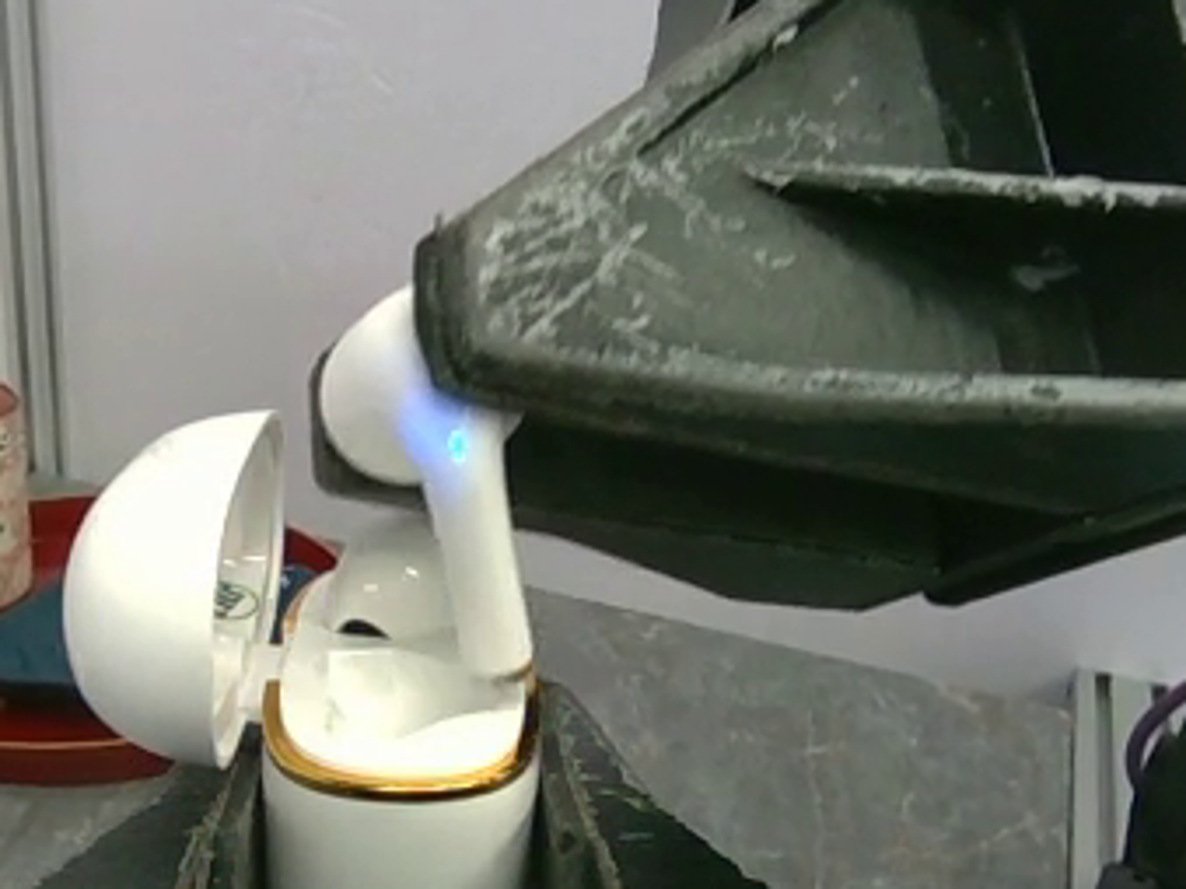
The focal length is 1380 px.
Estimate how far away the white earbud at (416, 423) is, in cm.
11.0
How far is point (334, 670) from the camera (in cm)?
11.2
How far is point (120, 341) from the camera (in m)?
0.980
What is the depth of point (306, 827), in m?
0.106
